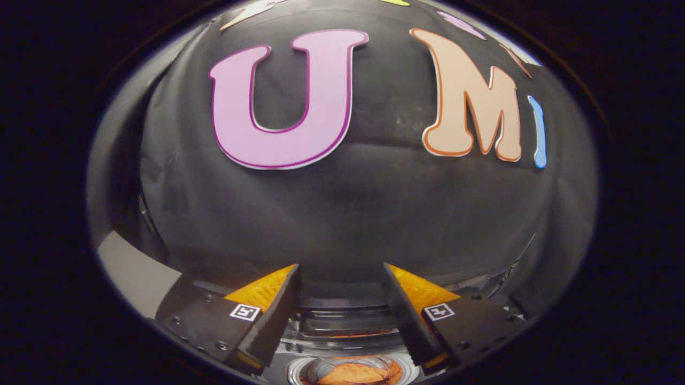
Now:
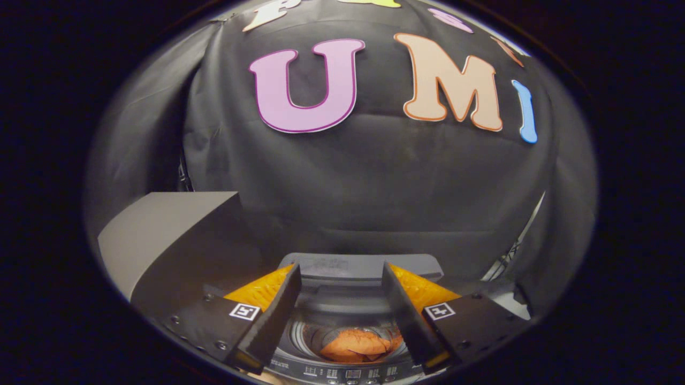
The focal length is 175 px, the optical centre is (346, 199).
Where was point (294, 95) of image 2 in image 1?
[259, 111]
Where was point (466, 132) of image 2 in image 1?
[487, 166]
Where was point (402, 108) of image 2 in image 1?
[420, 137]
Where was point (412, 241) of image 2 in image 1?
hidden
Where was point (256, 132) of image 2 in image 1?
[213, 163]
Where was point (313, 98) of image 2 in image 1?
[287, 116]
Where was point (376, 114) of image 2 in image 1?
[379, 144]
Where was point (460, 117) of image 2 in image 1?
[486, 149]
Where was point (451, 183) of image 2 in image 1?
[463, 229]
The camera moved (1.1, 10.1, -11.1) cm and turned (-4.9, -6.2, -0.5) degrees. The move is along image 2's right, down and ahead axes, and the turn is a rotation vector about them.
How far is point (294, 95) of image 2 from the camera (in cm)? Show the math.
Match in image 1: (259, 111)
Lens distortion: too large to triangulate
Depth: about 33.7 cm
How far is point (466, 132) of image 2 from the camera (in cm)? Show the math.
Match in image 1: (487, 166)
Lens distortion: too large to triangulate
Depth: about 33.4 cm
